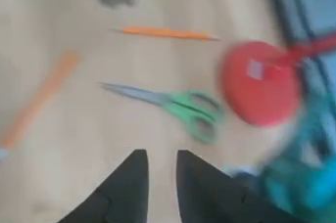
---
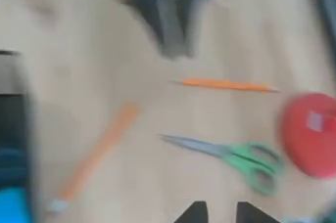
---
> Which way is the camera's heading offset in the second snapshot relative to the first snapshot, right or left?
Left
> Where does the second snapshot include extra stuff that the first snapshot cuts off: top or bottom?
Top
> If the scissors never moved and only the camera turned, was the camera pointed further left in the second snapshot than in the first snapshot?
Yes
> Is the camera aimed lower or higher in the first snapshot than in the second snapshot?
Lower
